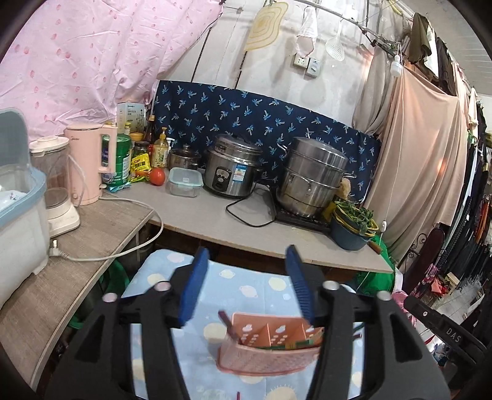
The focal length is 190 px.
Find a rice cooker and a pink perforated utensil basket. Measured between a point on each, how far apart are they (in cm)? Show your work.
Rice cooker: pixel (231, 171), depth ≈ 80.0 cm
Pink perforated utensil basket: pixel (271, 348), depth ≈ 19.4 cm
Difference across the image ≈ 33.5 cm
Depth difference = 80.0 - 19.4 = 60.6 cm
Total distance = √(difference across the image² + depth difference²) = √(33.5² + 60.6²) = 69.2 cm
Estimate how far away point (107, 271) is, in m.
0.489
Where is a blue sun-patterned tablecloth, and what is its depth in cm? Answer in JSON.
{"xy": [246, 286], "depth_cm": 47.0}
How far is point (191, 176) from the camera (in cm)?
81.1
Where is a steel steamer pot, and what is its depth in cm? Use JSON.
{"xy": [311, 178], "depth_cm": 72.7}
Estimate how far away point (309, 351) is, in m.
0.194
